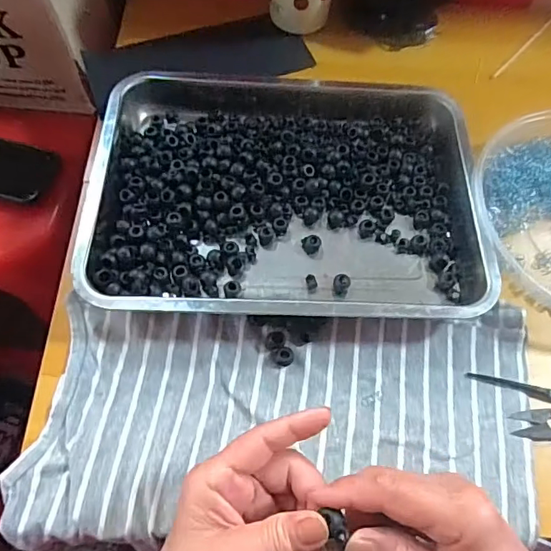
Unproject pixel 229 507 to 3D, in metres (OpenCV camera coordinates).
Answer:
(-0.025, 0.129, 0.276)

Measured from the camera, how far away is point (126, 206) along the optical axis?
1.459ft

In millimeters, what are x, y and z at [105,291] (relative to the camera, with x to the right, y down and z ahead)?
(-136, 12, 398)

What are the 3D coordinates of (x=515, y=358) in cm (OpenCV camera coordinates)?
(20.1, 7.0, 40.9)

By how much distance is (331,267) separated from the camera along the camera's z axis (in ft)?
1.46

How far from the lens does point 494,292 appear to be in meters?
0.39

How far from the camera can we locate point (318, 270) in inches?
17.43

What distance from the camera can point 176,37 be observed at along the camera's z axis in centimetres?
59.5

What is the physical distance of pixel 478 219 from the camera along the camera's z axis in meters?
0.43

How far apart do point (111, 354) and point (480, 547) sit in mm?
297

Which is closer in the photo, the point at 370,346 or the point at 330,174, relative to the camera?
the point at 370,346

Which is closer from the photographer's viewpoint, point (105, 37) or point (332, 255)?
point (332, 255)

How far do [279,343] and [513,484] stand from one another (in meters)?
0.21

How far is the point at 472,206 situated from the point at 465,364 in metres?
0.14

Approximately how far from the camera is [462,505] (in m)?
0.24

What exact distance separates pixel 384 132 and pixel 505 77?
0.19m

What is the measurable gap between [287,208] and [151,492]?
0.26 meters

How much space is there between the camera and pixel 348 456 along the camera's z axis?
378 mm

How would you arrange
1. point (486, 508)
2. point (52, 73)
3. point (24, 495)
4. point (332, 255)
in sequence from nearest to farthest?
1. point (486, 508)
2. point (24, 495)
3. point (332, 255)
4. point (52, 73)

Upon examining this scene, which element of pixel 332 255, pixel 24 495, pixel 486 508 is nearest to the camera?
pixel 486 508

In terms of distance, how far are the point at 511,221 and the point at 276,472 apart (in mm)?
332

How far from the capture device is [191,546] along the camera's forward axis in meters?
0.26

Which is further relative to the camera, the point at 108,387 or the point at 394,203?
the point at 394,203
